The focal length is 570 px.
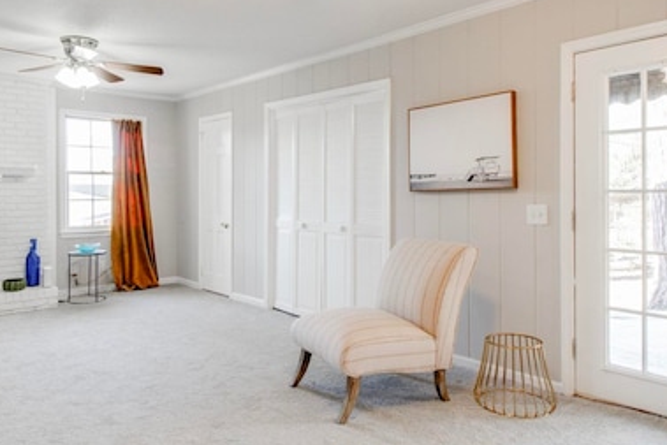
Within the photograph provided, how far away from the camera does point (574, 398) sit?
342 cm

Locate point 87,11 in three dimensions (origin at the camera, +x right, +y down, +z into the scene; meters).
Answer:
(-1.67, -1.43, 3.73)

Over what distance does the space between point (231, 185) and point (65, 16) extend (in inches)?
110

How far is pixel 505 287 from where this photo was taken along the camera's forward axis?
374 centimetres

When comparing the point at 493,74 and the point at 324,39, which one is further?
the point at 324,39

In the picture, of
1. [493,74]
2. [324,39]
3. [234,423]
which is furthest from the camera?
[324,39]

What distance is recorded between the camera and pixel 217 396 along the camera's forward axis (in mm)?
3318

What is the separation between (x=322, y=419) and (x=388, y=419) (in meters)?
0.34

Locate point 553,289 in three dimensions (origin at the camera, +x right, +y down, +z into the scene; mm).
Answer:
(1297, 392, 3509)

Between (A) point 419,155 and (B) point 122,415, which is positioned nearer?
(B) point 122,415

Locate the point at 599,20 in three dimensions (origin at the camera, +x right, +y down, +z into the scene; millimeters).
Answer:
(1480, -1137, 3267)

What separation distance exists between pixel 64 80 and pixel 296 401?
3143 mm

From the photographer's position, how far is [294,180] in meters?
5.51

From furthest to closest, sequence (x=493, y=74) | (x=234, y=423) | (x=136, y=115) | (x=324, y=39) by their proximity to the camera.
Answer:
(x=136, y=115), (x=324, y=39), (x=493, y=74), (x=234, y=423)

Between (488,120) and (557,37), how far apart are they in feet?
2.05

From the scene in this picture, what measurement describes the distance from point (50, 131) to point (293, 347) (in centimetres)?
380

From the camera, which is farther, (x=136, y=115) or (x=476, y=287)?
(x=136, y=115)

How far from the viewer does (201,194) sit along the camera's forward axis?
22.6 ft

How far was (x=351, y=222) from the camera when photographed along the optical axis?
4.90m

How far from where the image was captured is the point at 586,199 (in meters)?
3.37

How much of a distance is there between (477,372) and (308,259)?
203cm

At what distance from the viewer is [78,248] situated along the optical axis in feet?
19.8

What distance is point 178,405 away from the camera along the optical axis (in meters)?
3.17
